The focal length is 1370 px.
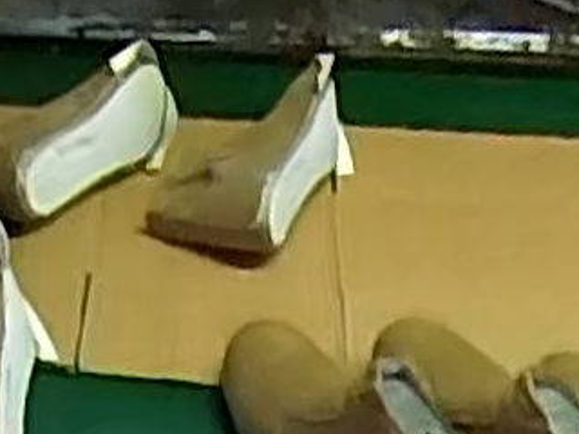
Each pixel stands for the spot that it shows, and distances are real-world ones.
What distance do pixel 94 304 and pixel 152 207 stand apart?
128 mm

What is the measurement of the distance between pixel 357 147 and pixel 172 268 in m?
0.252

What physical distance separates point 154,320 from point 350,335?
0.202 meters

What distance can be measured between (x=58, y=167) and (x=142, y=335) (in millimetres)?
187

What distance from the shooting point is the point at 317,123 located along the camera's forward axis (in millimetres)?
1331

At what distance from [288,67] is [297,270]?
32.8cm

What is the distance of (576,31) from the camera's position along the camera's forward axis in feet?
5.146

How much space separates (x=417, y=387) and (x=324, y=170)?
36.1 cm

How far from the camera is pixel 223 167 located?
4.275 feet

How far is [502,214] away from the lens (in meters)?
1.433

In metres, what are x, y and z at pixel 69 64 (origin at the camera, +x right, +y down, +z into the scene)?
(-0.255, -0.178, 1.581)

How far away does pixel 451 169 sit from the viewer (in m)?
1.439

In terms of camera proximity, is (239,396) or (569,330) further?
(569,330)

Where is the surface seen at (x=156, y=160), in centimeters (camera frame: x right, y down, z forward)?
(-13.5, -5.8, 138.9)

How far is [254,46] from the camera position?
152.0cm

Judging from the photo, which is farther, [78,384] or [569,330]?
[569,330]

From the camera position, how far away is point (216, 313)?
1.260 metres

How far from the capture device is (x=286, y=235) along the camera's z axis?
1269 millimetres

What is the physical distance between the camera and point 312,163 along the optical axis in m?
1.312

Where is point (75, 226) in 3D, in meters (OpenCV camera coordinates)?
(-0.201, 0.010, 1.276)
